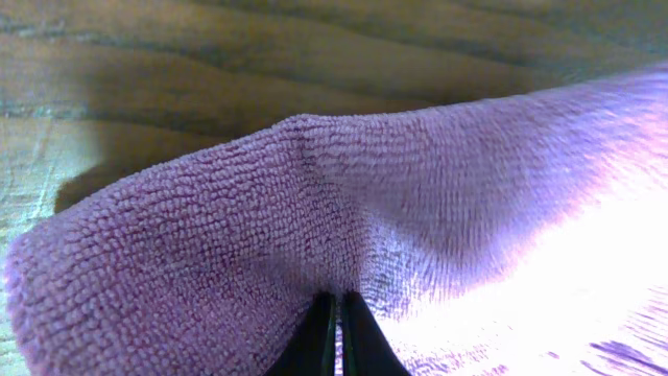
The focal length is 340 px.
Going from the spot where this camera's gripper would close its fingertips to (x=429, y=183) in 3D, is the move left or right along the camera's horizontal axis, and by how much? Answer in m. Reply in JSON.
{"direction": "right", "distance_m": 0.024}

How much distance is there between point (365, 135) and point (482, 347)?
0.08 m

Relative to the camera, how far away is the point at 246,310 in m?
0.08

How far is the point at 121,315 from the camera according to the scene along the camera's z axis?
0.224 ft

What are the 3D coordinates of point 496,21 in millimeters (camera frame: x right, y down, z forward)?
(42, -44, 89)

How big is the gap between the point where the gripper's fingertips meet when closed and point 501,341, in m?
0.06

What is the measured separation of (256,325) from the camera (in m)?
0.08

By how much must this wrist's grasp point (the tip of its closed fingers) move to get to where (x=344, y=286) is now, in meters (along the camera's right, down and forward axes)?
(0.003, -0.008, -0.006)

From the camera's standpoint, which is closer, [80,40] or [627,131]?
[80,40]

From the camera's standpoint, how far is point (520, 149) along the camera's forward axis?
0.295ft

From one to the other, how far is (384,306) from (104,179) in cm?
7.5

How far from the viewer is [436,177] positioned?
0.09 meters

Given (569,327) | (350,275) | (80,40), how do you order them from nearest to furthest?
(80,40), (350,275), (569,327)

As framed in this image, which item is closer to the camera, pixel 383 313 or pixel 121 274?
pixel 121 274

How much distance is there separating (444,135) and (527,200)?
1.31 inches

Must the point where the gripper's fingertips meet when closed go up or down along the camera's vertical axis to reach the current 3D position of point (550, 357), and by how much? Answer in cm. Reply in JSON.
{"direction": "down", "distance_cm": 2.6}

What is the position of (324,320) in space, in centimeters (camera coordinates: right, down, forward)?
(-0.3, 2.9, 7.5)

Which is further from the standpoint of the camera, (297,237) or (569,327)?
(569,327)

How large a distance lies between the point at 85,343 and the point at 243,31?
0.07 m

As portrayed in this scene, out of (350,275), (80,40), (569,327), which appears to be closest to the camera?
(80,40)

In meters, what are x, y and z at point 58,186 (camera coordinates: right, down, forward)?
(-0.057, 0.000, 0.069)

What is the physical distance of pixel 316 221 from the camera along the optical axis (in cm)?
8.1

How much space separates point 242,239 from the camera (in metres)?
0.08

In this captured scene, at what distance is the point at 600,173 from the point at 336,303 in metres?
0.09

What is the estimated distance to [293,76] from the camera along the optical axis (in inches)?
3.04

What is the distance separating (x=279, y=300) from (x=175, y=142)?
4.4 cm

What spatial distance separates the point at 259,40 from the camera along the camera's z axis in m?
0.07
